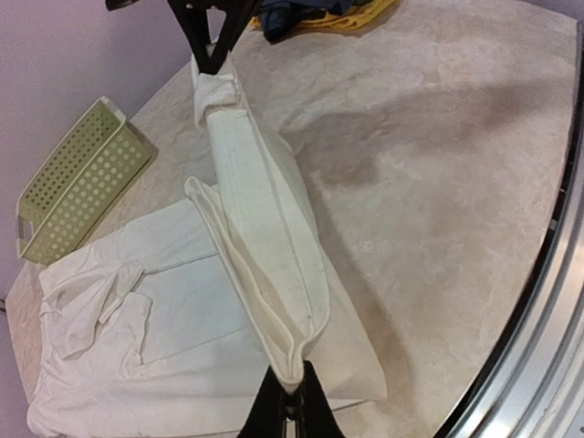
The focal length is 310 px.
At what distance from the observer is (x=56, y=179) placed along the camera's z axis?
1.703ft

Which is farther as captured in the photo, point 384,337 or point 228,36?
point 384,337

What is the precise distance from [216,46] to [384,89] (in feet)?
0.780

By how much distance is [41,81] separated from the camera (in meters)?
0.422

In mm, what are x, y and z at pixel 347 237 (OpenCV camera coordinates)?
(55, 22, 292)

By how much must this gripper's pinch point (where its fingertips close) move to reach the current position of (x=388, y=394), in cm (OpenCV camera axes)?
(7.8, 9.1, 11.8)

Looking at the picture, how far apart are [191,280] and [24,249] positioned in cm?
34.4

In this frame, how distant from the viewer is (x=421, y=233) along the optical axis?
0.877 feet

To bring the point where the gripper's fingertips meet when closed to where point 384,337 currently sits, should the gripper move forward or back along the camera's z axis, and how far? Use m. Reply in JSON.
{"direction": "forward", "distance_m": 0.143}

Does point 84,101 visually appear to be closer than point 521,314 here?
No

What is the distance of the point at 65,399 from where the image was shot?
28.6 centimetres

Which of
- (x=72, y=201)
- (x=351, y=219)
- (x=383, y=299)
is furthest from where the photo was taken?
(x=72, y=201)

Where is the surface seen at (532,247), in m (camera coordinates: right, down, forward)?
(0.219, 0.030, 0.220)

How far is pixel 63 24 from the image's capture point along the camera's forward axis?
15.72 inches

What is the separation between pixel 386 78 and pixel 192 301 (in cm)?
37.0

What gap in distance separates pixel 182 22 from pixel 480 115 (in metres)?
0.325

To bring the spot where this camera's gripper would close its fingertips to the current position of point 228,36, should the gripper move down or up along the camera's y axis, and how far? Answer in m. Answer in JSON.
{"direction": "up", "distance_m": 0.190}

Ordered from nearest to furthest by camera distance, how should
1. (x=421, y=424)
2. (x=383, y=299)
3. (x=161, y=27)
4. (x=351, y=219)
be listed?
(x=421, y=424) → (x=383, y=299) → (x=351, y=219) → (x=161, y=27)

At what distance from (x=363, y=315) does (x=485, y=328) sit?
0.107 metres

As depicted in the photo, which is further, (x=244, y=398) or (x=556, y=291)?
(x=556, y=291)

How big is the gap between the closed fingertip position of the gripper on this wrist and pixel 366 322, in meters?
0.172

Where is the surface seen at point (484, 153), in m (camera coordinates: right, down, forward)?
(0.206, -0.064, 0.280)

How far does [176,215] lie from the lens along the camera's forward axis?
364 mm

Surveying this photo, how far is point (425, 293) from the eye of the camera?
24.1cm

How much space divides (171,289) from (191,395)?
120 millimetres

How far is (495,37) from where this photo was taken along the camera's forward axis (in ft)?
1.166

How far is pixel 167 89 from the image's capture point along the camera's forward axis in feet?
1.907
